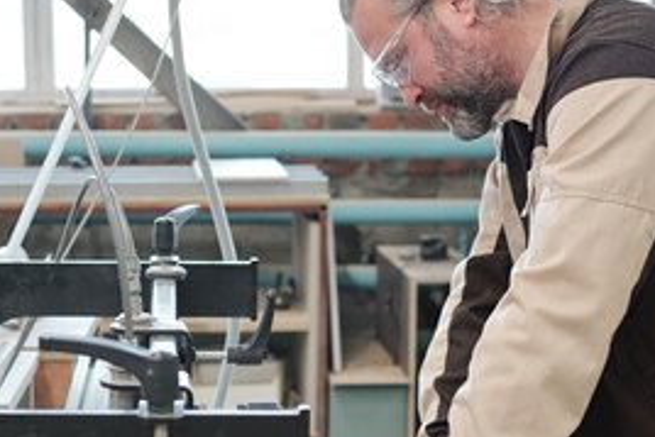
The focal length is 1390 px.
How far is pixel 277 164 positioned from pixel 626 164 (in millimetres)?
2282

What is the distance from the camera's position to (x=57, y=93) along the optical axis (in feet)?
12.5

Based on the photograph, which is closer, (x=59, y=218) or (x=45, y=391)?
(x=45, y=391)

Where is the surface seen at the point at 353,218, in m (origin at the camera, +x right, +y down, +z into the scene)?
(0.07, 0.00, 3.74)

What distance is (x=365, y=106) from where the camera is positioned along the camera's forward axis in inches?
152

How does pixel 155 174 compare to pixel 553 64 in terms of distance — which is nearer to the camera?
pixel 553 64

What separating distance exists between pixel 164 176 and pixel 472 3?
2.10 metres

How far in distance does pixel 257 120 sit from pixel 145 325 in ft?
8.89

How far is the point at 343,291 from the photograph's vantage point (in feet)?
12.5

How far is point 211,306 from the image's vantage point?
53.8 inches

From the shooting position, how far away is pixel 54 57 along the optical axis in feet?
12.6

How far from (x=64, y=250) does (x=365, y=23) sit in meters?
0.38

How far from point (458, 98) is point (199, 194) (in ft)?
6.12

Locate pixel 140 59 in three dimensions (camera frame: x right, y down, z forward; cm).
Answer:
(-49, -41, 360)

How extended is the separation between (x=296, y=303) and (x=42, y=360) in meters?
1.48

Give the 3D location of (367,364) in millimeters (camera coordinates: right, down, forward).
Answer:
(96, 354, 3385)

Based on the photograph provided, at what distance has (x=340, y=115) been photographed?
3.80 meters

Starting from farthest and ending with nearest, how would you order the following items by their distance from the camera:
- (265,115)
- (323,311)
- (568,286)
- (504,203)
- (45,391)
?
(265,115) > (323,311) > (45,391) > (504,203) > (568,286)

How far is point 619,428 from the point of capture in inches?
49.1

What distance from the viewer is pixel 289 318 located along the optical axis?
3270mm

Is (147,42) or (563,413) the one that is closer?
(563,413)

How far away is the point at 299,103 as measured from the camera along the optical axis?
3847mm

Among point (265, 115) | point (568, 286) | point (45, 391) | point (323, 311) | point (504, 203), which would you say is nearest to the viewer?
point (568, 286)
